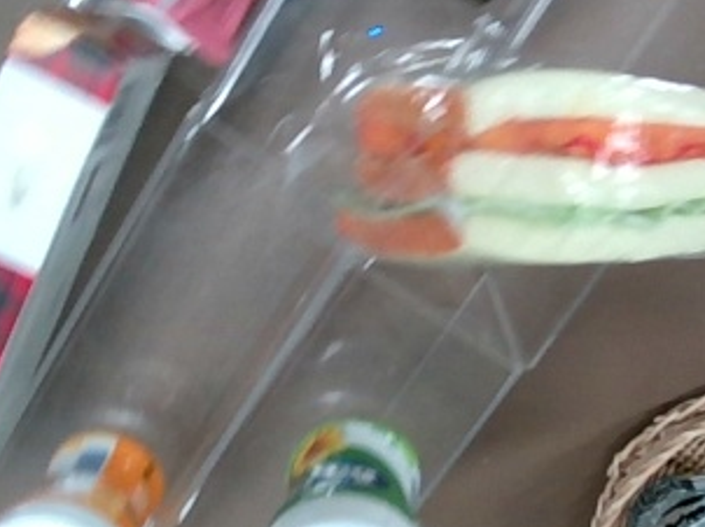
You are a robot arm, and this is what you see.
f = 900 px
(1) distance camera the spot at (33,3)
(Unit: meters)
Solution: 0.463 meters
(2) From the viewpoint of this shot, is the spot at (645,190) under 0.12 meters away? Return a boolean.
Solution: False
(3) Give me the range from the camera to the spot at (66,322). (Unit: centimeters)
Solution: 47.8 centimeters
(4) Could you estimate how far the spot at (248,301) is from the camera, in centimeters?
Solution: 48.1 centimeters
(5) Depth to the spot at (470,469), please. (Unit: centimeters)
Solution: 50.7 centimeters
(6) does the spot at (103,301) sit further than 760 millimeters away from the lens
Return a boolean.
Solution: False
